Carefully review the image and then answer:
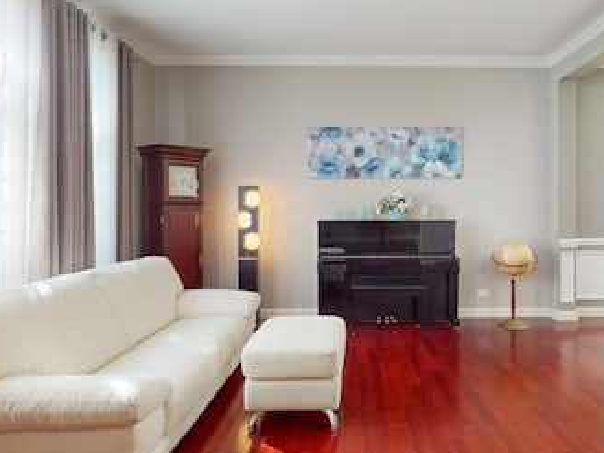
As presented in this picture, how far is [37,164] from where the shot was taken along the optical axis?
336 cm

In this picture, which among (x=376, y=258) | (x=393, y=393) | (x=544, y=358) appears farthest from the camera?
(x=376, y=258)

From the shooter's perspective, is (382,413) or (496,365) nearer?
(382,413)

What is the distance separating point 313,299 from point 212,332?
225 cm

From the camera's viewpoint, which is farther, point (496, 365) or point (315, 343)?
point (496, 365)

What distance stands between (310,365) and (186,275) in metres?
2.47

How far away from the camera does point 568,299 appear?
507cm

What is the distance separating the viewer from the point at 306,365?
108 inches

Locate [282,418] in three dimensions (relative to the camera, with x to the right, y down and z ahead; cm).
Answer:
(-9, 112, 300)

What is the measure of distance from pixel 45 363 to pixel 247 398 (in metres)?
0.98

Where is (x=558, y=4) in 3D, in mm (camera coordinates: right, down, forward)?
(2039, -1758, 3695)

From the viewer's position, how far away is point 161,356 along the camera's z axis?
290 centimetres

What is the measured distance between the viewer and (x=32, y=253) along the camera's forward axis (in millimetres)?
3342

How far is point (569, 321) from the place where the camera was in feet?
16.4

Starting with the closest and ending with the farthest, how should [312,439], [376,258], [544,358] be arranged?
[312,439] < [544,358] < [376,258]

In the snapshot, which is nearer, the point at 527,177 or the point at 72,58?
the point at 72,58

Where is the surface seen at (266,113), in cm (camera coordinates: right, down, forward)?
(-36, -123, 546)

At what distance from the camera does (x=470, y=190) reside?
529 cm

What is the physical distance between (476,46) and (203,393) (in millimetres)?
4058

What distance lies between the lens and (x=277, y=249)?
548 cm

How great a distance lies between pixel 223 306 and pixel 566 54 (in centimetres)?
407

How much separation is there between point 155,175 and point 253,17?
1680 millimetres

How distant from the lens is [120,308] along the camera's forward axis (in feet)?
10.5
